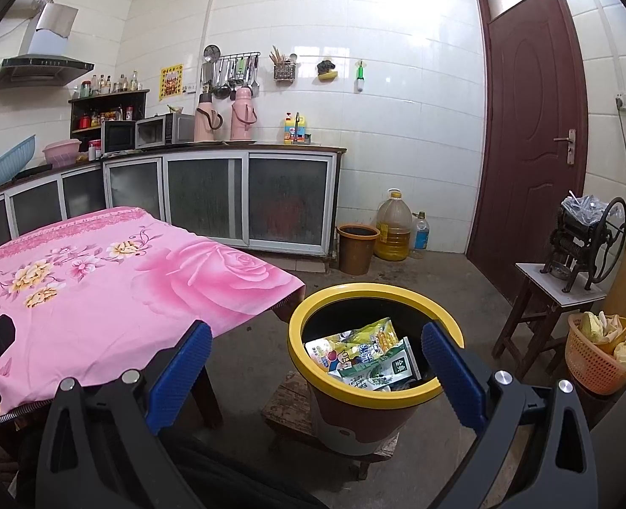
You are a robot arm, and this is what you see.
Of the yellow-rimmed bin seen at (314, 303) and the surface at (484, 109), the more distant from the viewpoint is the surface at (484, 109).
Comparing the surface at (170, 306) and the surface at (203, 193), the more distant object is the surface at (203, 193).
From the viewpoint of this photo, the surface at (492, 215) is 5 feet away.
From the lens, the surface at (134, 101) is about 6 feet away.
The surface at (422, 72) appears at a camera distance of 5 feet.
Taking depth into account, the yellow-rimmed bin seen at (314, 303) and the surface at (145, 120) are 7 feet apart.
